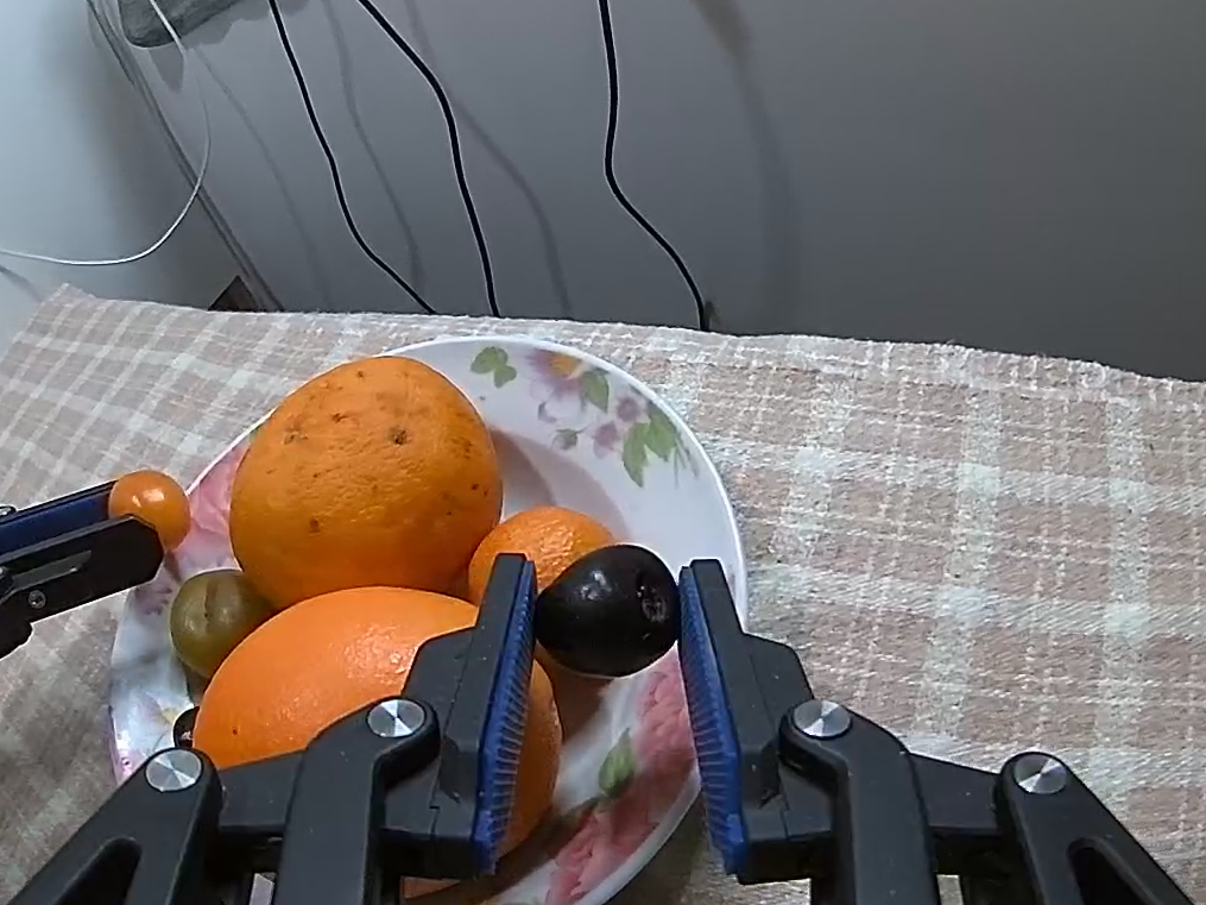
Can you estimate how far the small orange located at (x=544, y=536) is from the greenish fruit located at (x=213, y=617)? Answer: It comes to 93 millimetres.
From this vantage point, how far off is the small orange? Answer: About 157 millimetres from the camera.
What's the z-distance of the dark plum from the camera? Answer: I'd say 110 millimetres.
